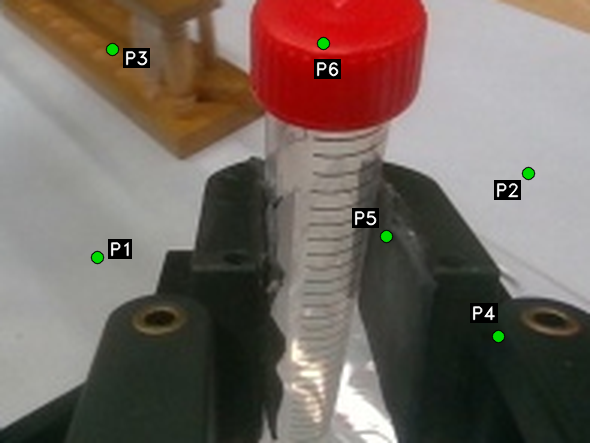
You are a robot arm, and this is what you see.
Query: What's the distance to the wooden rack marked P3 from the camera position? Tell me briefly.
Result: Close to 0.405 m.
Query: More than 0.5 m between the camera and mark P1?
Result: no
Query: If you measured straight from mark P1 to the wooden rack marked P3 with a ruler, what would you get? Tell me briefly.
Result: 0.167 m or so.
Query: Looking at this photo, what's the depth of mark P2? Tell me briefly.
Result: Estimated at 0.331 m.
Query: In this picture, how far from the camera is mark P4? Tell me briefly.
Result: 0.071 m.
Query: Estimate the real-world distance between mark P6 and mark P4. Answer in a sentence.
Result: It comes to 0.036 m.
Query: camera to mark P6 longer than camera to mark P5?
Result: no
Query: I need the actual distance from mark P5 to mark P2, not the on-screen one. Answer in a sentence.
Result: The distance is about 0.268 m.
